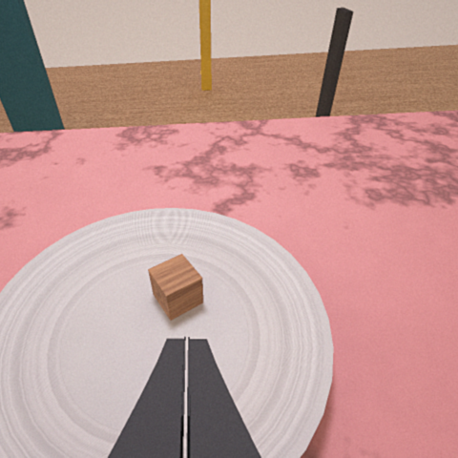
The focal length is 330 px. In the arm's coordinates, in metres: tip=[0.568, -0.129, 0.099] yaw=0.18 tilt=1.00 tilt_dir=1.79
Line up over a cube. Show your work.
Cube: pixel (176, 285)
Going straight down, the gripper lands at: (195, 425)
Offset right in the picture ≈ -0.011 m
Offset up in the picture ≈ 0.076 m
Picture right, in the arm's axes = (cos(yaw), sin(yaw)) = (cos(0.18), sin(0.18)) = (0.984, 0.179)
Picture up, in the arm's axes = (-sin(yaw), cos(yaw)) = (-0.179, 0.984)
Move = offset right × picture right + offset up × picture up = -0.011 × (0.984, 0.179) + 0.076 × (-0.179, 0.984) = (-0.024, 0.073) m
New position = tip + move = (0.568, -0.129) + (-0.024, 0.073) = (0.544, -0.056) m
Distance to move = √((-0.024)² + 0.073²) = 0.077 m
Lined up already (within 0.02 m)? 0.077 ≥ 0.02, so no
